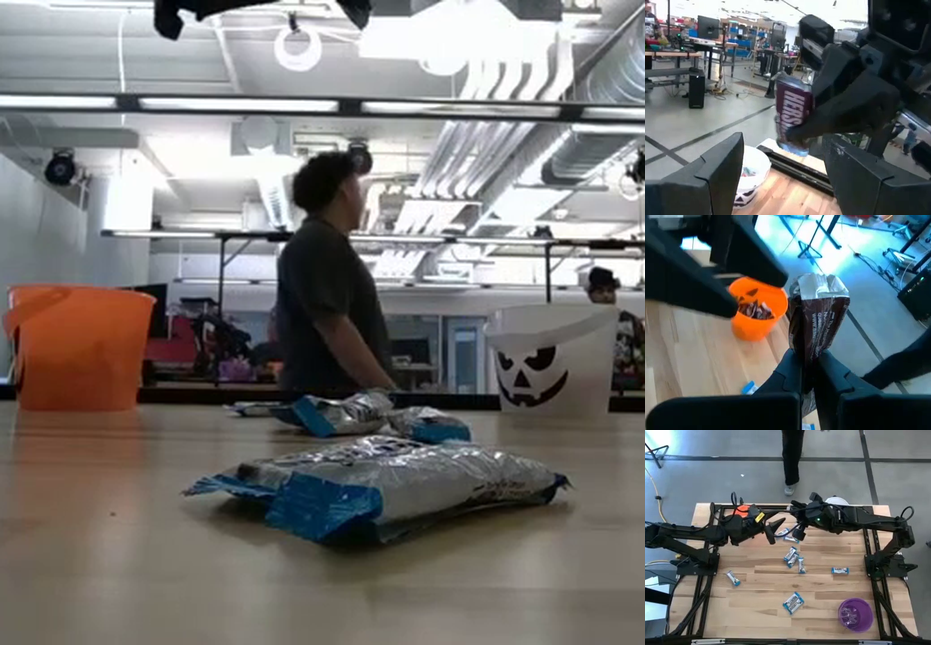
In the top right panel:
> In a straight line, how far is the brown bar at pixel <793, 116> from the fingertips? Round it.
0.04 m
